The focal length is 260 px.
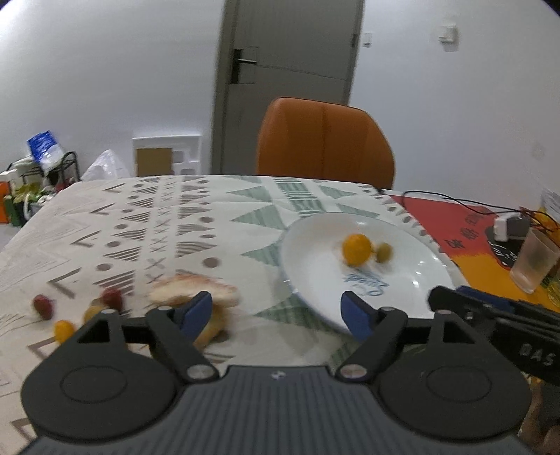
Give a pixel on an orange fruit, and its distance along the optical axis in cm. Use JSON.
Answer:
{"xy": [356, 248], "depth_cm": 29.6}

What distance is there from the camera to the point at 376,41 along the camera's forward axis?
117.5 centimetres

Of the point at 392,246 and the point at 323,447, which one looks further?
the point at 392,246

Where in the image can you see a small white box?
(509, 227)

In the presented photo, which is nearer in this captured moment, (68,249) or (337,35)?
(68,249)

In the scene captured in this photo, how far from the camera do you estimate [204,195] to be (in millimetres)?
417

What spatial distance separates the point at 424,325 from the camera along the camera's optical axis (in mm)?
83

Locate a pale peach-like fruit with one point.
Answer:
(194, 289)

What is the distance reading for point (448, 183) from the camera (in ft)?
2.887

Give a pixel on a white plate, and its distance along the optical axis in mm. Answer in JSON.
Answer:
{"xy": [315, 252], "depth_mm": 310}

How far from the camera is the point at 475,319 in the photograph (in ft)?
0.396

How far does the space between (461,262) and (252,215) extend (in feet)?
1.181

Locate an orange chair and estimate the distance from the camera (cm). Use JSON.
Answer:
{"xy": [324, 143], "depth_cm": 78.9}

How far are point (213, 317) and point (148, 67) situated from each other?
5.431 ft

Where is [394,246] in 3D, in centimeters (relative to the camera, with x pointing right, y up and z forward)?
(15.7, -1.7, 32.7)

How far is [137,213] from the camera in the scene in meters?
0.354

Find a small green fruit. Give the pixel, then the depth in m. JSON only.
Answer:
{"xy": [383, 253], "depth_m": 0.307}

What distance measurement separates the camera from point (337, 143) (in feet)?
2.603

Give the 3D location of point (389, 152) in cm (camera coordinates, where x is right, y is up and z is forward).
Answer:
(37.0, 27.1, 78.4)

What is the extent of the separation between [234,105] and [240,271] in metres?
1.487

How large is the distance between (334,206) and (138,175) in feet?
4.943

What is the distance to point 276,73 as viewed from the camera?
141.5cm
